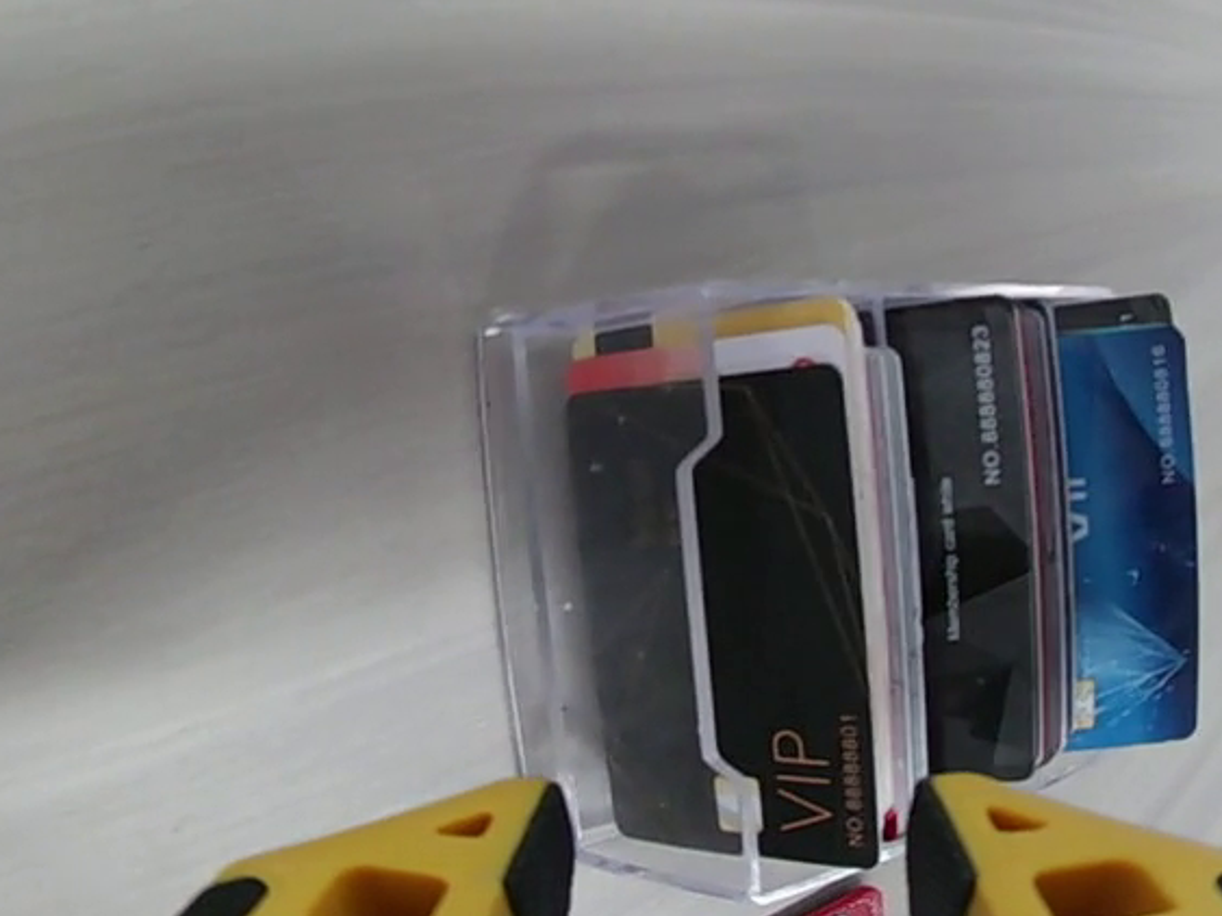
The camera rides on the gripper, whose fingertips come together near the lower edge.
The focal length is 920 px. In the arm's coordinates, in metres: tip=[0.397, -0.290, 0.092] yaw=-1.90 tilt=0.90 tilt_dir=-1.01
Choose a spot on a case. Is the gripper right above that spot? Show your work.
Case: pixel (606, 689)
Going straight down, the gripper lands at: (438, 726)
Gap right in the picture: about 0.028 m
Gap up in the picture: about 0.008 m
Picture right, in the arm's axes = (cos(yaw), sin(yaw)) = (cos(-1.90), sin(-1.90)) = (-0.323, -0.946)
Picture up, in the arm's axes = (-sin(yaw), cos(yaw)) = (0.946, -0.323)
Move = gap right * picture right + gap up * picture up = 0.028 * (-0.323, -0.946) + 0.008 * (0.946, -0.323) = (-0.001, -0.029) m
New position = tip + move = (0.397, -0.290) + (-0.001, -0.029) = (0.396, -0.319) m
Length of the move = sqrt((-0.001)^2 + (-0.029)^2) = 0.029 m
Lined up (within 0.02 m)? 0.029 >= 0.02, so no
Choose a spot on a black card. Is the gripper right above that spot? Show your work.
Black card: pixel (780, 576)
Going straight down, the gripper lands at: (438, 726)
Gap right in the picture: about 0.036 m
Gap up in the picture: about 0.029 m
Picture right, in the arm's axes = (cos(yaw), sin(yaw)) = (cos(-1.90), sin(-1.90)) = (-0.323, -0.946)
Picture up, in the arm's axes = (-sin(yaw), cos(yaw)) = (0.946, -0.323)
Move = gap right * picture right + gap up * picture up = 0.036 * (-0.323, -0.946) + 0.029 * (0.946, -0.323) = (0.016, -0.043) m
New position = tip + move = (0.397, -0.290) + (0.016, -0.043) = (0.413, -0.333) m
Length of the move = sqrt(0.016^2 + (-0.043)^2) = 0.046 m
Lined up (within 0.02 m)? 0.046 >= 0.02, so no
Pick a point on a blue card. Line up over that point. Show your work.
Blue card: pixel (1125, 374)
Going straight down, the gripper lands at: (438, 726)
Gap right in the picture: about 0.102 m
Gap up in the picture: about 0.067 m
Picture right, in the arm's axes = (cos(yaw), sin(yaw)) = (cos(-1.90), sin(-1.90)) = (-0.323, -0.946)
Picture up, in the arm's axes = (-sin(yaw), cos(yaw)) = (0.946, -0.323)
Move = gap right * picture right + gap up * picture up = 0.102 * (-0.323, -0.946) + 0.067 * (0.946, -0.323) = (0.030, -0.118) m
New position = tip + move = (0.397, -0.290) + (0.030, -0.118) = (0.427, -0.408) m
Length of the move = sqrt(0.030^2 + (-0.118)^2) = 0.122 m
Already lined up (within 0.02 m)? 0.122 >= 0.02, so no
